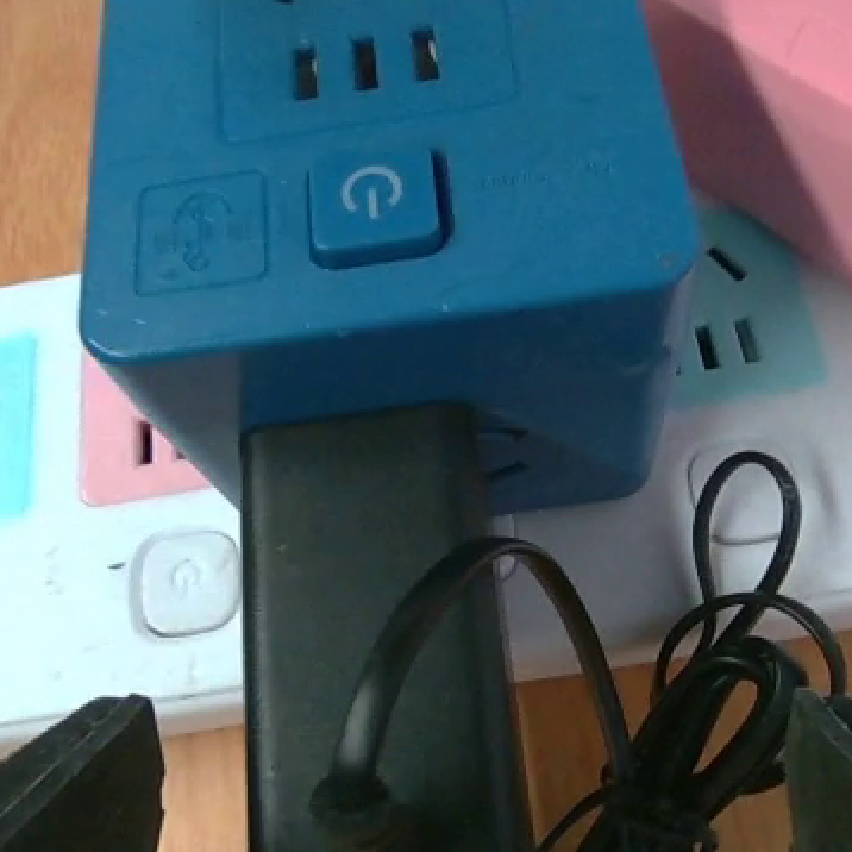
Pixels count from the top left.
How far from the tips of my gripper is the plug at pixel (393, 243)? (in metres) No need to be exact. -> 0.05 m
